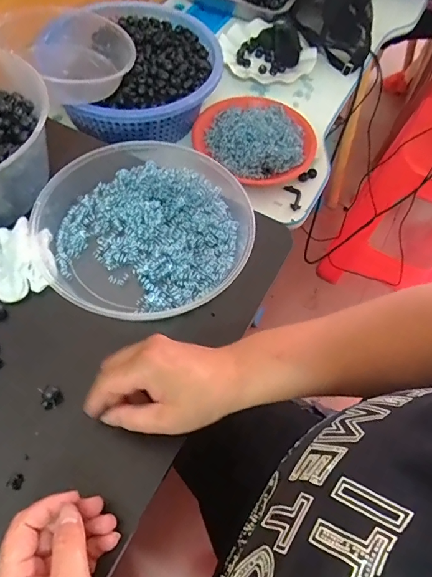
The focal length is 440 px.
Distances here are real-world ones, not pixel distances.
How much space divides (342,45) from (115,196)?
59.4 centimetres

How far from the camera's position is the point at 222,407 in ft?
1.150

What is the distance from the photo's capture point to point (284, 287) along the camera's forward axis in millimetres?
1323

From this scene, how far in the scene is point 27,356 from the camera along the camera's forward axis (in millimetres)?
503

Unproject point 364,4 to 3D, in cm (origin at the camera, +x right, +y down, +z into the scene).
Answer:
(29.3, -56.0, 86.3)

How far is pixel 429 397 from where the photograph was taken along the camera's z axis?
27.4cm

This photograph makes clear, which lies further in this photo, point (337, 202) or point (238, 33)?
point (337, 202)

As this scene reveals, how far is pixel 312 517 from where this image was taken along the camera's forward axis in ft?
0.768

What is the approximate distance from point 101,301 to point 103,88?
0.356 meters

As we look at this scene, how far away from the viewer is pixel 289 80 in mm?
788

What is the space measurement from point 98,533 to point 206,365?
0.484 feet

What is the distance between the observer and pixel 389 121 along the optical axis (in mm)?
1524

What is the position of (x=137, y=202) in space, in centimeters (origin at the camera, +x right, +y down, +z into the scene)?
(-8.9, -9.8, 49.8)

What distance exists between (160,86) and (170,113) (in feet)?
0.172

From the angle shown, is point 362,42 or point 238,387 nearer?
point 238,387

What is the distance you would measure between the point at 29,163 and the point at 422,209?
1.337 metres

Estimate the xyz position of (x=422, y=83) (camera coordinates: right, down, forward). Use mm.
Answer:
(631, -628, 1340)

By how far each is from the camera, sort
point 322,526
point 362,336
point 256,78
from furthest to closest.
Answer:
1. point 256,78
2. point 362,336
3. point 322,526

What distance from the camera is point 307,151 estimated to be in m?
0.684

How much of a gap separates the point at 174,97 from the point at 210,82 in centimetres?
6.9

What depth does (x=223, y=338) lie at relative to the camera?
45.7 cm

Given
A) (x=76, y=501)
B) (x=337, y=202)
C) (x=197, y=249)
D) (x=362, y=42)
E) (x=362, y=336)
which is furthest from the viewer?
(x=337, y=202)

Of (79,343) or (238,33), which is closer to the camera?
(79,343)
